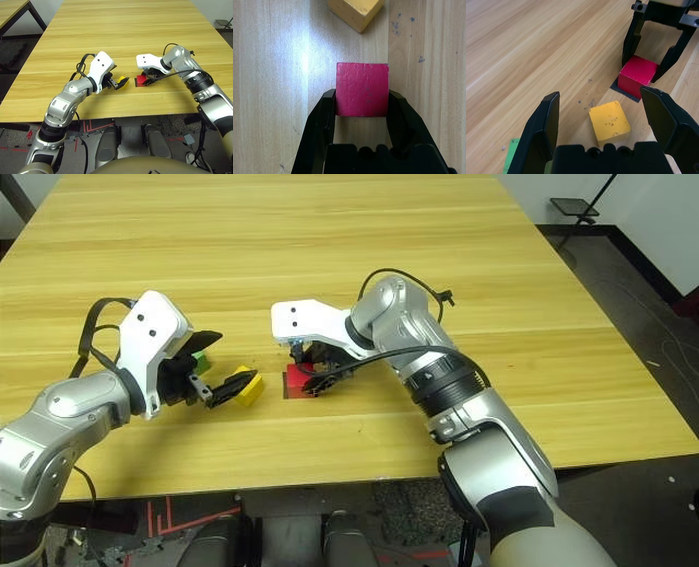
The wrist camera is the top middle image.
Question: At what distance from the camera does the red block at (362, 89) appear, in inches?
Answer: Depth: 4.4 in.

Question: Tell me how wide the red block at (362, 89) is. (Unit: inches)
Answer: My estimate is 1.6 in.

